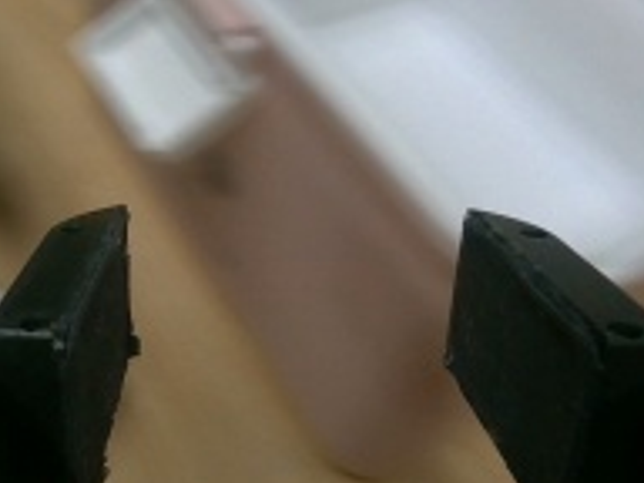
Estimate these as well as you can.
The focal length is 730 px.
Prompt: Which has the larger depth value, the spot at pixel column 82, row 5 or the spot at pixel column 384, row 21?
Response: spot at pixel column 82, row 5

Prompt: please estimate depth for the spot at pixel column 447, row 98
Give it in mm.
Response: 210

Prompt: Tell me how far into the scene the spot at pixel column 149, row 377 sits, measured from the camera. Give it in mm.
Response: 246

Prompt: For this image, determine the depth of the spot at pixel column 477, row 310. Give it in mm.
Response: 98

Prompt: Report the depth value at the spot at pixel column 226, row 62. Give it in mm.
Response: 171

